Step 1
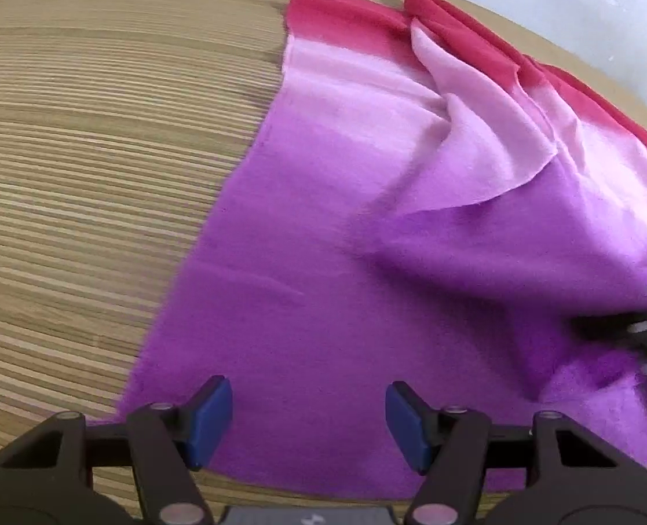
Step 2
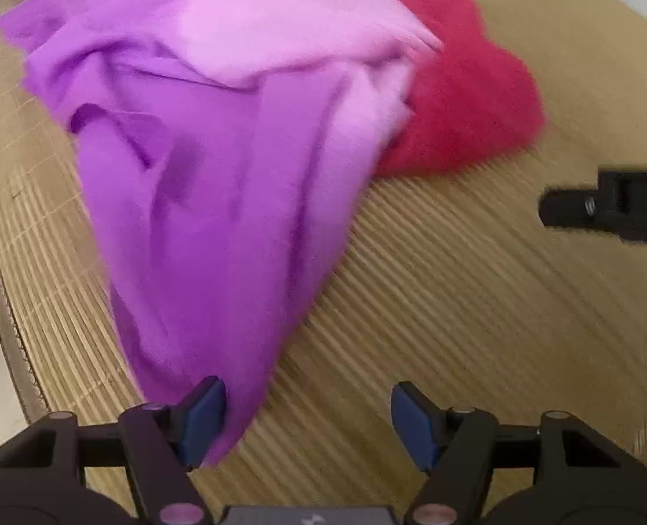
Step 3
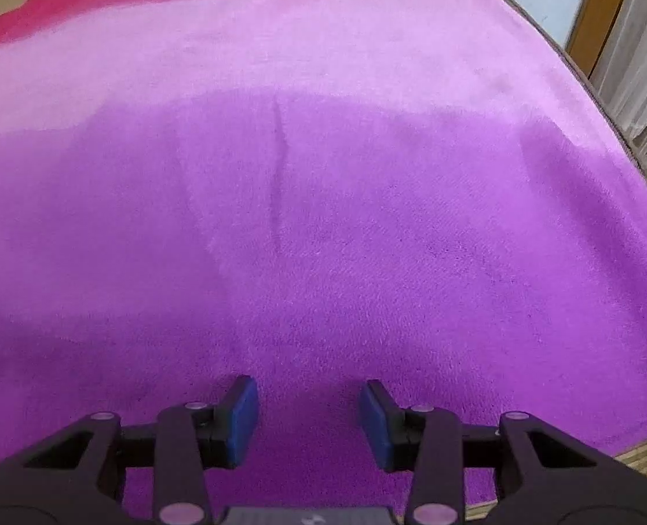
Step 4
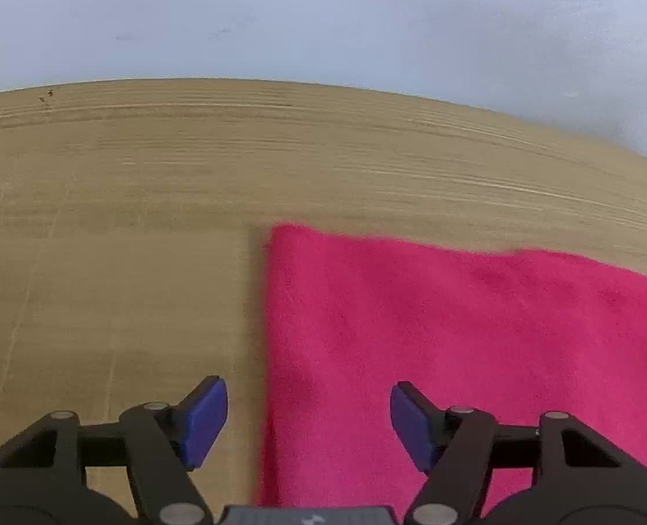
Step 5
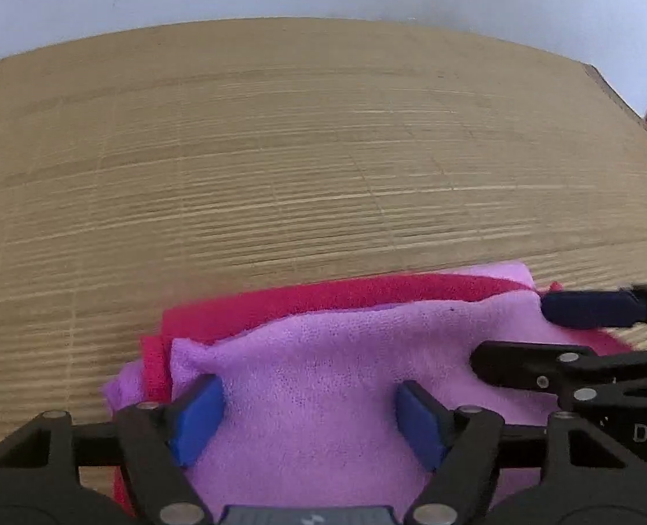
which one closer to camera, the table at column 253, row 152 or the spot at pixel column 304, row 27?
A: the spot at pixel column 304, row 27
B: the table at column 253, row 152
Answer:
B
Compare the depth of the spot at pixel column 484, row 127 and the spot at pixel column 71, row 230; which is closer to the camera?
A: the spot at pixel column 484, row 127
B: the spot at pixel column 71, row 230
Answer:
B
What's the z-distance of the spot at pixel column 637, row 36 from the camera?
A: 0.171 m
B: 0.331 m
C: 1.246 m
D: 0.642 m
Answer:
D
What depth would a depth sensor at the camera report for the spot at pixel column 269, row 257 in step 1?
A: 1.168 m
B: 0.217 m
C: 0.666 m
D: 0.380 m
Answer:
B
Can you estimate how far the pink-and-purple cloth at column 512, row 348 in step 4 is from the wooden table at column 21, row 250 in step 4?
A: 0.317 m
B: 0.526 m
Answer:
A
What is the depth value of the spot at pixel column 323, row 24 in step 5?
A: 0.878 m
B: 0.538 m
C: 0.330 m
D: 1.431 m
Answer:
B
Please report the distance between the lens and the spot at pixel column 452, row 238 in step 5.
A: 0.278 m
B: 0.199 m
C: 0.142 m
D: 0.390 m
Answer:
A
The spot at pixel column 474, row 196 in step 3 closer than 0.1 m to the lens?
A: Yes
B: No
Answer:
B
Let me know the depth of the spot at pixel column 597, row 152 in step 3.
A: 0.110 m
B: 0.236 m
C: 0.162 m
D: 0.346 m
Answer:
B
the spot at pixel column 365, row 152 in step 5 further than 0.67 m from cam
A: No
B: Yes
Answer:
A
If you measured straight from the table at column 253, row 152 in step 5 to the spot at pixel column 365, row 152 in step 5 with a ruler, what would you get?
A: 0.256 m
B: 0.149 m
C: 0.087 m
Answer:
C
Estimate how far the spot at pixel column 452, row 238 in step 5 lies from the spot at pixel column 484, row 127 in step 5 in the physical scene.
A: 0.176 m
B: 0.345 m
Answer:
A
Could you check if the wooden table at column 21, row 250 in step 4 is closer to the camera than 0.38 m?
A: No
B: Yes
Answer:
B
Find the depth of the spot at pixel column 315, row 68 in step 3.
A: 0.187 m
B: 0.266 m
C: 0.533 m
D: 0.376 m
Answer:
B
